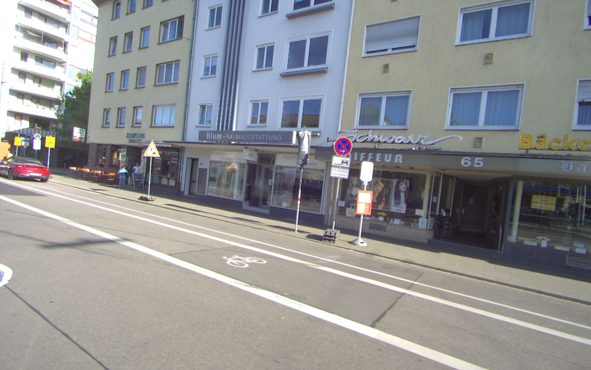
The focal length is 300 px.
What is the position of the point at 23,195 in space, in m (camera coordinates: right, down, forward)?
(-10.91, 0.08, 12.11)

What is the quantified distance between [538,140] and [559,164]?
81 cm

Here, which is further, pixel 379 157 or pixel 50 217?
pixel 379 157

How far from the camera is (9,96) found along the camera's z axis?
40.5 metres

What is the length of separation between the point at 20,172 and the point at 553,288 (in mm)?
24912

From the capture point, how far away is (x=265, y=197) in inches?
751

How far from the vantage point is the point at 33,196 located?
40.3 feet

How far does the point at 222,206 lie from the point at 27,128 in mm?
41520

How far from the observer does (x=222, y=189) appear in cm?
1722

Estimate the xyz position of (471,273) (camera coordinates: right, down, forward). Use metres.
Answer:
(4.40, 1.94, 7.66)

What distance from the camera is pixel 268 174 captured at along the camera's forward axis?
753 inches

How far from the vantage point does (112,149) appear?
23.6m

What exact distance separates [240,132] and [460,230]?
12.5 metres

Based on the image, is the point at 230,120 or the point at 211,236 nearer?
the point at 211,236

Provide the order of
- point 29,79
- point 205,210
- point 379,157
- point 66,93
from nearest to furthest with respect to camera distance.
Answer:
point 379,157
point 205,210
point 66,93
point 29,79

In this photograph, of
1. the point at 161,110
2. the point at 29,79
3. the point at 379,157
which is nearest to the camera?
the point at 379,157

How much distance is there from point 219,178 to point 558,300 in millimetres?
15124

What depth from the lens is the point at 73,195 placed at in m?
14.3

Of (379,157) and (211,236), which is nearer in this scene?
(211,236)

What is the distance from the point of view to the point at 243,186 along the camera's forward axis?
1585cm

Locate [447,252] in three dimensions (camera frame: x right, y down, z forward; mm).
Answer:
(5048, 1896, 10192)

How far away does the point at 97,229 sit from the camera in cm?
740

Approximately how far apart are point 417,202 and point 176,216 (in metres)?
10.6
